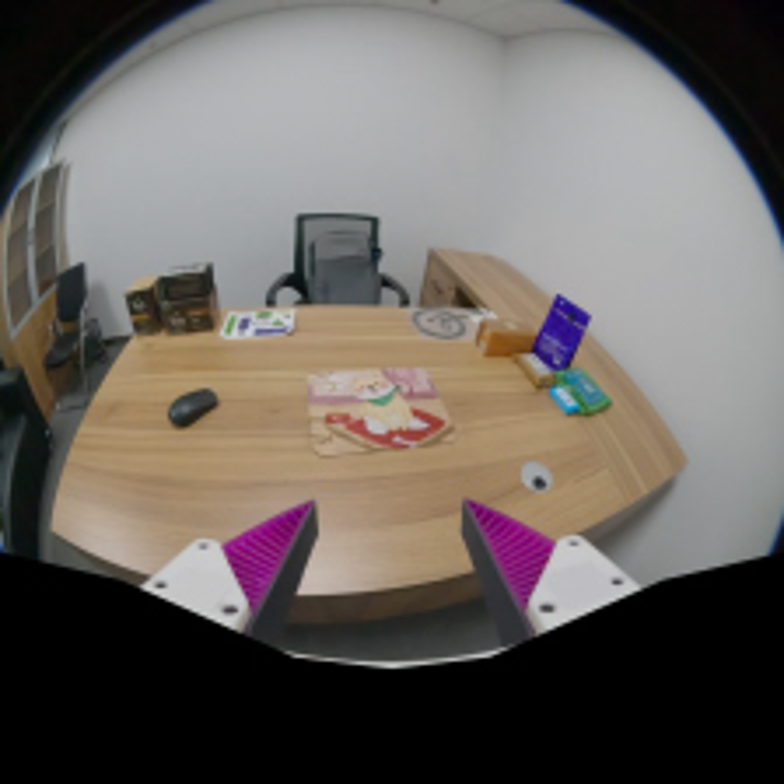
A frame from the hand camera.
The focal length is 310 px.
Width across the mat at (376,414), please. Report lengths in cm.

25.5 cm.

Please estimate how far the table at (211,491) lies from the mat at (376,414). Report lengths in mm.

318 mm.

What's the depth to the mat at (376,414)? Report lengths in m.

0.559 m.

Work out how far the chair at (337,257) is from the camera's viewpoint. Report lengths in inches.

50.9 in.

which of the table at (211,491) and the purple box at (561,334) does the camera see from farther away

The purple box.

